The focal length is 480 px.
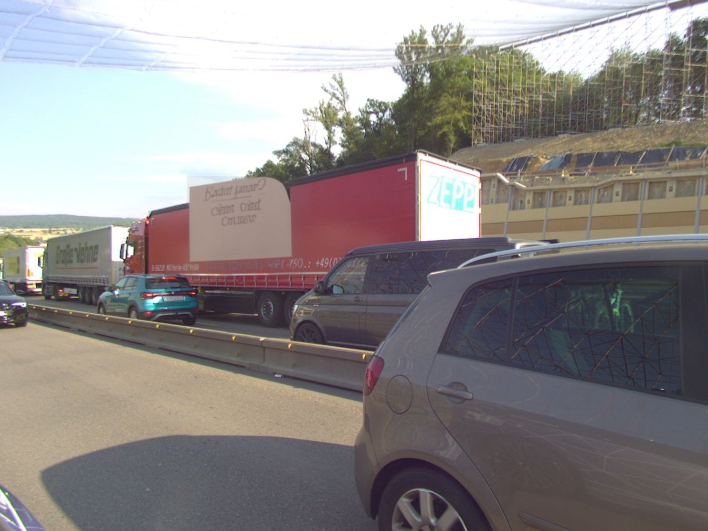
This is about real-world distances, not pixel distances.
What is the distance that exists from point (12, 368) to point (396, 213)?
7411 millimetres

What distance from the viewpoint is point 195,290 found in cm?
1407

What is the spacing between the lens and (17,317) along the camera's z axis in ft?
51.7

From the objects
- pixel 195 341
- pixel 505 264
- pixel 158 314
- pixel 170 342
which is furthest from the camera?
pixel 158 314

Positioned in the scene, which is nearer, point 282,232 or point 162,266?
point 282,232

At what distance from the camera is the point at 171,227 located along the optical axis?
18084 mm

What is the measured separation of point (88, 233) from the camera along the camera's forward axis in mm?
26744

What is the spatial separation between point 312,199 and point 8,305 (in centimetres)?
1054

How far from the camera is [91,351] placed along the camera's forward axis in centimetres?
1006

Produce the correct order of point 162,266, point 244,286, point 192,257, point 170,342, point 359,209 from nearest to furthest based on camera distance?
point 170,342 < point 359,209 < point 244,286 < point 192,257 < point 162,266

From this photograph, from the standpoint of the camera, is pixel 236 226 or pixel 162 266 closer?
pixel 236 226

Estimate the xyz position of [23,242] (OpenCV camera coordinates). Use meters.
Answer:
(-26.10, -1.79, 39.81)

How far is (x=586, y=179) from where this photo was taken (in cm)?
5261

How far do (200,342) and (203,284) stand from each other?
7747 mm

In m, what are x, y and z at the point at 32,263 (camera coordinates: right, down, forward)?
(-25.44, -0.10, 39.79)

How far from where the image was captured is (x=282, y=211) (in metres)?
13.3

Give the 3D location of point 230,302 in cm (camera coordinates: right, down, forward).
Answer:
(-378, 111, 1505)

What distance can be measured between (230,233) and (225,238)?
0.34 m

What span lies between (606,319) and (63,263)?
34322 millimetres

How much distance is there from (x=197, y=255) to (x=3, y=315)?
5810 mm

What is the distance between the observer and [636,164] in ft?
183

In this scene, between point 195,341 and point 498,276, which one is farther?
point 195,341

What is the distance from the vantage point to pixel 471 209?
11.3m
